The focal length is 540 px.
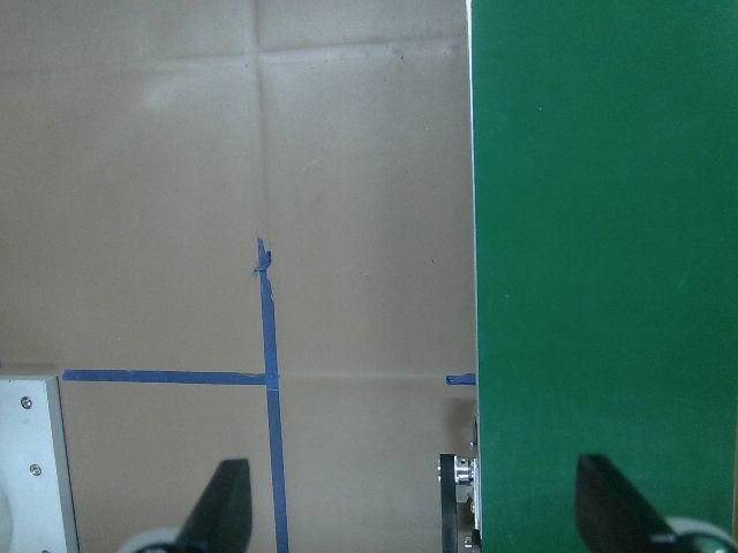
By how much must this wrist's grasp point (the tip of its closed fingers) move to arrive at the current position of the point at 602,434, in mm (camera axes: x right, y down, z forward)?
(127, 37, 161)

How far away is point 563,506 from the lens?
33.0cm

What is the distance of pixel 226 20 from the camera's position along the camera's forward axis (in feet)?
1.30

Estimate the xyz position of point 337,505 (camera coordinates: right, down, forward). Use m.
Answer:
(-0.027, 0.184, 0.432)

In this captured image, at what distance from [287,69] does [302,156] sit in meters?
0.06

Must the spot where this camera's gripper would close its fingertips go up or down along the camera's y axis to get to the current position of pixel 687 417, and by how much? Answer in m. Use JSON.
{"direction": "down", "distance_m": 0.025}

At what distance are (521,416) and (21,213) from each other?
42.1cm

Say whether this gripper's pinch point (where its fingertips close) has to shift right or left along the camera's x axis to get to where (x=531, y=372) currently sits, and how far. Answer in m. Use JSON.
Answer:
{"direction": "right", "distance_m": 0.084}

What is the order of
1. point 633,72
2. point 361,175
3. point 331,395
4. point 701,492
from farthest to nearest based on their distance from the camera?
point 331,395 > point 361,175 > point 701,492 > point 633,72

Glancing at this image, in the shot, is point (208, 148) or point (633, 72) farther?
point (208, 148)

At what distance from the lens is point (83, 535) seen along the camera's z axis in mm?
472

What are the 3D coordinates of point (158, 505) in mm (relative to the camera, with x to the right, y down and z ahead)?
(-182, 195, 457)

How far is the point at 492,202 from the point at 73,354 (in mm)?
367

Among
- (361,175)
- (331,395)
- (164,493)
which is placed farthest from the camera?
(164,493)

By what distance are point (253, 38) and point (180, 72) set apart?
62 millimetres

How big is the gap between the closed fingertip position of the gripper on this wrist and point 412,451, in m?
0.27

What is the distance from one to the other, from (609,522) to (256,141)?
35.1cm

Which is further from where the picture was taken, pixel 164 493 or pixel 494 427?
pixel 164 493

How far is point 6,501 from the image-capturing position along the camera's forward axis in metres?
0.47

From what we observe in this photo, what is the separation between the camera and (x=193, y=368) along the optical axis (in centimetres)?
43.6

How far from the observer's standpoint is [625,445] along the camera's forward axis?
32.0 cm

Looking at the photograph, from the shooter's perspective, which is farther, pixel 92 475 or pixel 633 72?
pixel 92 475

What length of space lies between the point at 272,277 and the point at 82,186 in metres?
0.17

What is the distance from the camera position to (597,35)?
294 mm

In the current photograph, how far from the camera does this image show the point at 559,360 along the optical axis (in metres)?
0.32

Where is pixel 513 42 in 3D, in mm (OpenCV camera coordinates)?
(80, -132, 300)

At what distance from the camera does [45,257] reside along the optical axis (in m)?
0.44
